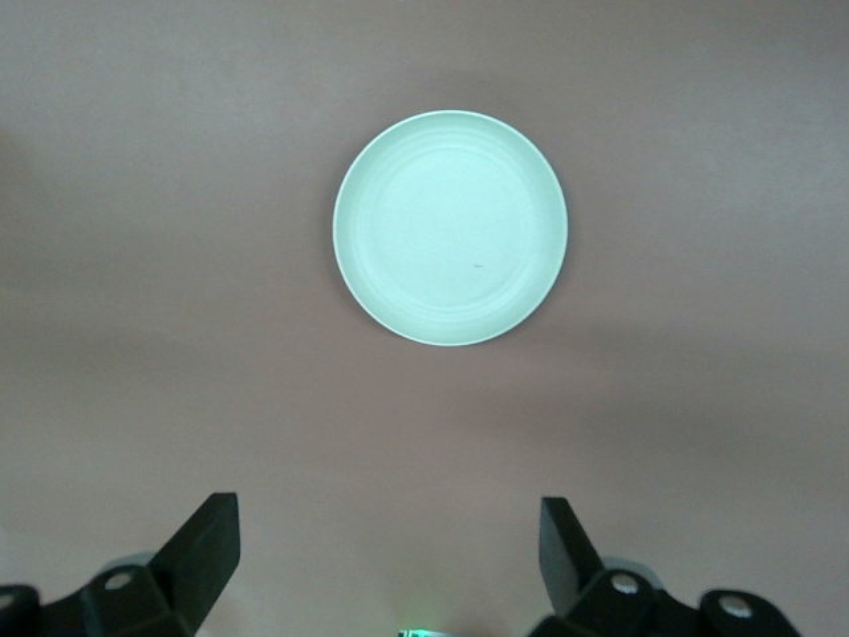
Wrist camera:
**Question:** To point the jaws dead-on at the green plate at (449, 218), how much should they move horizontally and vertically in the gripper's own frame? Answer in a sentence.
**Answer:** The planar move that aligns the end effector with the green plate is 3.5 centimetres to the right and 12.0 centimetres up.

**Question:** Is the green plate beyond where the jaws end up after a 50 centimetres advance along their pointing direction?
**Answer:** No.

